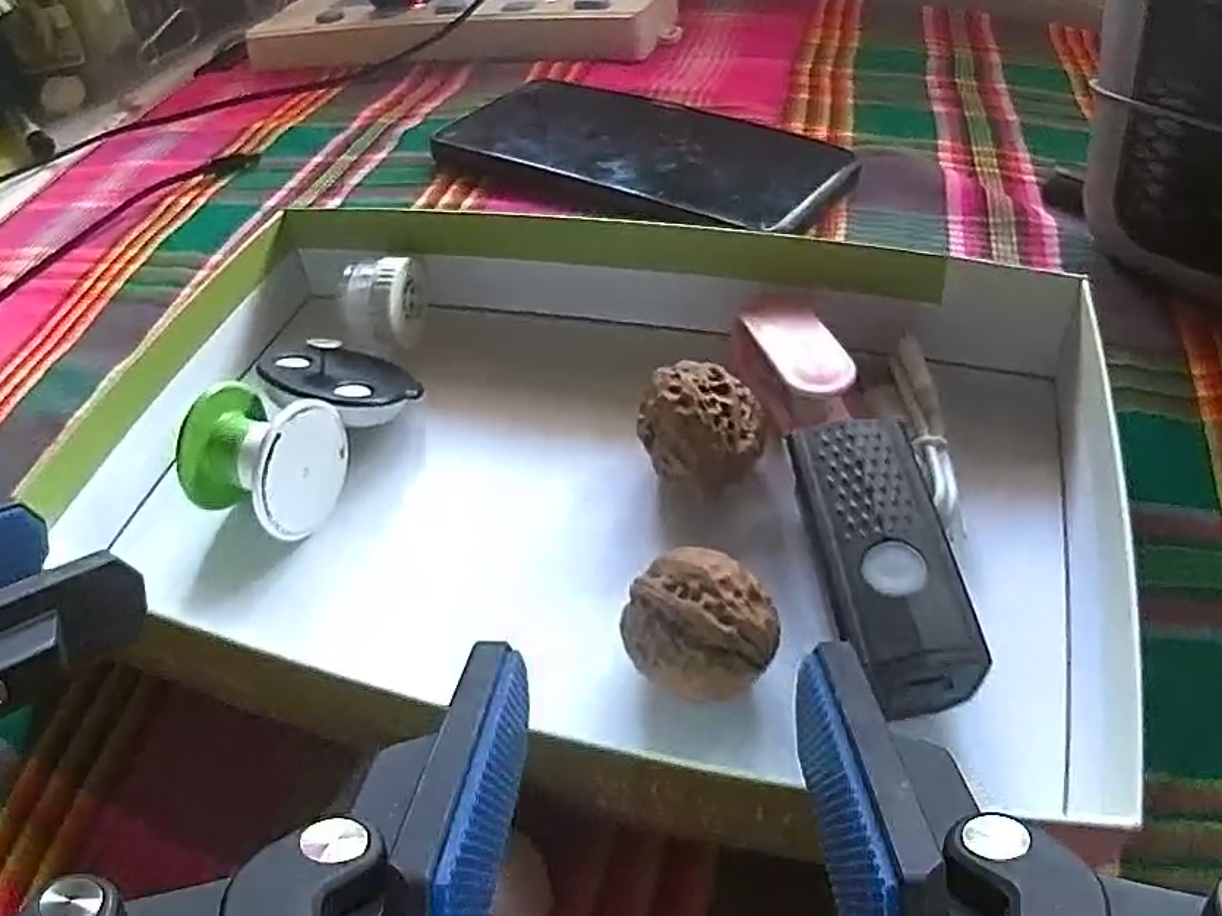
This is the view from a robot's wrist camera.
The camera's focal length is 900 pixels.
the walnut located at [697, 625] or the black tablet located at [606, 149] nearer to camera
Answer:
The walnut, by the look of it.
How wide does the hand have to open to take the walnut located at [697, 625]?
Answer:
Looks like 30 millimetres.
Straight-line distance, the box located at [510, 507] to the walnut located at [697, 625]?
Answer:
Close to 72 millimetres.
